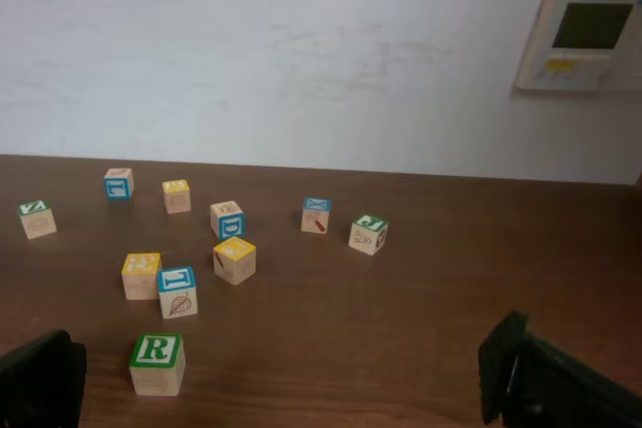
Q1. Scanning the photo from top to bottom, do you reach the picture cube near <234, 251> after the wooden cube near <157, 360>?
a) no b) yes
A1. a

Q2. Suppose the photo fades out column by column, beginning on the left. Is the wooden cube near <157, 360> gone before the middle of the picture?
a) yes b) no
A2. a

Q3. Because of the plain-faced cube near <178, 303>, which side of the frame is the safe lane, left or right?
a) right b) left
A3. a

